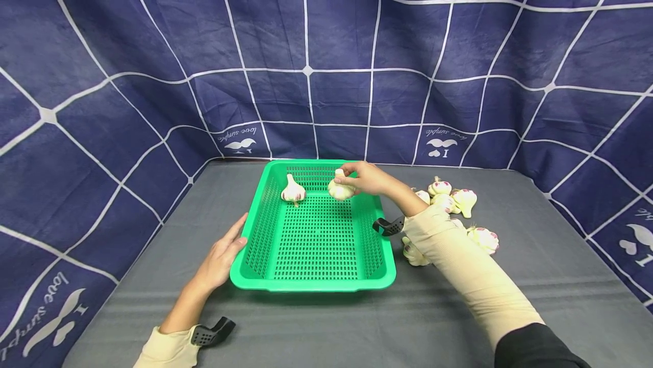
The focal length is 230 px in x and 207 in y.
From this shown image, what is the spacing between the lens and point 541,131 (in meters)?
0.61

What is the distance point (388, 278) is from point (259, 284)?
0.20 meters

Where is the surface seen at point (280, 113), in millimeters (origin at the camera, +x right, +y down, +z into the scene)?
(-139, -214, 643)

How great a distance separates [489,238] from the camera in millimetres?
490

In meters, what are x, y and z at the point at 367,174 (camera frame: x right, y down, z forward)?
(0.068, -0.020, 0.434)

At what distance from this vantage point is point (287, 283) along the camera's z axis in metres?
0.35

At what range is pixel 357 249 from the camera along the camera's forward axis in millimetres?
514

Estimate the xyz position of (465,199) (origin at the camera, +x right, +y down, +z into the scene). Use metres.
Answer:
(0.340, 0.042, 0.591)

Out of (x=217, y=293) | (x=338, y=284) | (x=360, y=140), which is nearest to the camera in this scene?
(x=338, y=284)

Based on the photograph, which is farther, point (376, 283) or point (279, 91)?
point (279, 91)

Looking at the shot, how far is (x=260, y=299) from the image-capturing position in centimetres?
43.9

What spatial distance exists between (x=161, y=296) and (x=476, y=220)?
707mm

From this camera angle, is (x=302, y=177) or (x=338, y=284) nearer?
(x=338, y=284)

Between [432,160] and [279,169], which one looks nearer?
[279,169]

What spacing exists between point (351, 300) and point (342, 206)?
251 mm

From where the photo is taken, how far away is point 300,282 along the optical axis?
35.5cm

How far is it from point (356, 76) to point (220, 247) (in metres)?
0.49

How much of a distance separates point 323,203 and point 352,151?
0.22 m

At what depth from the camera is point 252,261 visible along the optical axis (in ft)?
1.39

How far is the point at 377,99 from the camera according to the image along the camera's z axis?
0.60m

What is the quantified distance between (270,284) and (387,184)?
0.26 meters

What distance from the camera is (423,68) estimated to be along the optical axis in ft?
1.74

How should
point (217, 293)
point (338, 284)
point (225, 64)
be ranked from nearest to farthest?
point (338, 284)
point (217, 293)
point (225, 64)
